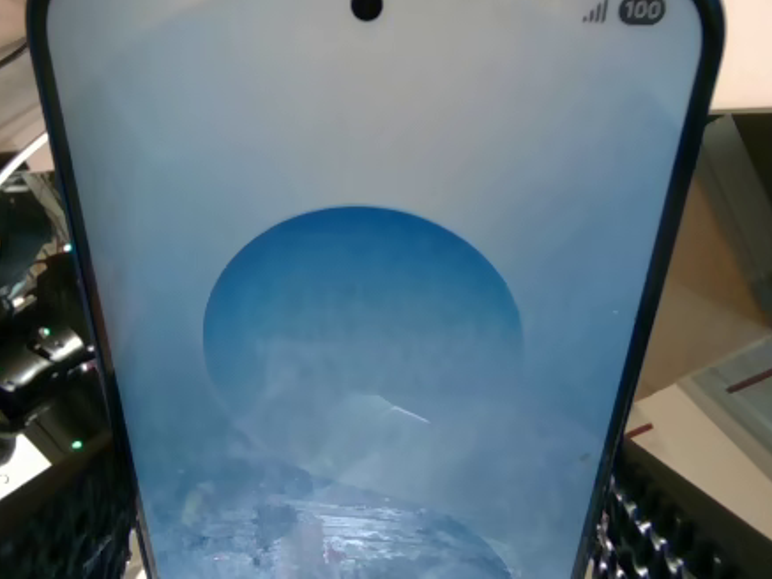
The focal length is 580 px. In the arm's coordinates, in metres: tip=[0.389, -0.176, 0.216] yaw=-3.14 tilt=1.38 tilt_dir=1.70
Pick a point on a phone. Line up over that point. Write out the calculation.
Phone: pixel (375, 135)
Going straight down, the gripper lands at: (364, 464)
Error right in the picture: about 0.029 m
Error up in the picture: about 0.017 m
Picture right, in the arm's axes = (cos(yaw), sin(yaw)) = (cos(-3.14), sin(-3.14)) = (-1.000, -0.002)
Picture up, in the arm's axes = (-sin(yaw), cos(yaw)) = (0.002, -1.000)
Move = error right * picture right + error up * picture up = 0.029 * (-1.000, -0.002) + 0.017 * (0.002, -1.000) = (-0.029, -0.017) m
New position = tip + move = (0.389, -0.176) + (-0.029, -0.017) = (0.360, -0.193) m
Length of the move = sqrt((-0.029)^2 + (-0.017)^2) = 0.034 m
Lined up before the move (within 0.02 m)? 0.034 >= 0.02, so no
